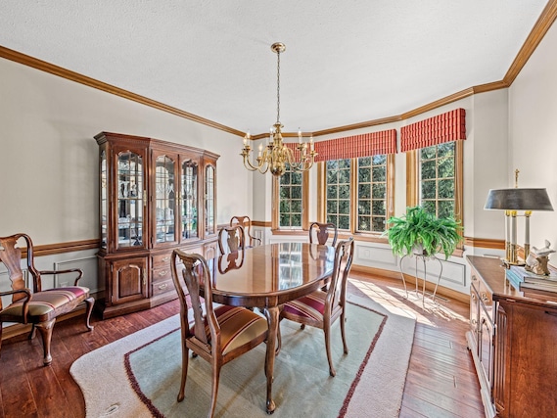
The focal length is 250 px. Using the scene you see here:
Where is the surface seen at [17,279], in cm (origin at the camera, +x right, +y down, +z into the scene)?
(-248, 67, 237)

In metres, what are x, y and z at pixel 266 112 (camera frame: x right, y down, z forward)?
(-0.19, -1.57, 4.02)

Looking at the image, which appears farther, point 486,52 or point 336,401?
point 486,52

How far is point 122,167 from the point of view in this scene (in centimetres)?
300

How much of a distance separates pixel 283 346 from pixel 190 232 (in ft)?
7.06

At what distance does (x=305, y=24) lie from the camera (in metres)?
2.02

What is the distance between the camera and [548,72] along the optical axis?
1.99 meters

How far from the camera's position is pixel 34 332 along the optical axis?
2.52 meters

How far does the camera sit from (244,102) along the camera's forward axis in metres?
3.63

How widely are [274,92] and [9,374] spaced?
148 inches

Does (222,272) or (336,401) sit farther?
(222,272)

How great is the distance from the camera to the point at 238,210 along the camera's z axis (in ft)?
17.0

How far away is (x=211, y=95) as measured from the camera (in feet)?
11.2

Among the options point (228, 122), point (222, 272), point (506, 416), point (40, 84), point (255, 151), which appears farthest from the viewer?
point (255, 151)

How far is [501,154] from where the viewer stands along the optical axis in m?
2.98

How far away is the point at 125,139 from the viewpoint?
2963mm

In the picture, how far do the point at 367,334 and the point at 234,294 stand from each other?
1.67m

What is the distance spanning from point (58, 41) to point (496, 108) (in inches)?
187

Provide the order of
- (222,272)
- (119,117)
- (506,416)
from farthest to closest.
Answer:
(119,117) → (222,272) → (506,416)

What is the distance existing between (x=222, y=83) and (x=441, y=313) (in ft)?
12.7

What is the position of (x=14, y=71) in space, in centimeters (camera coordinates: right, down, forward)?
(-264, -137, 250)

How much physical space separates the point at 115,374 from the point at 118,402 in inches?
13.5

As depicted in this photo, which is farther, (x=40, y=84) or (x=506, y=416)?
(x=40, y=84)
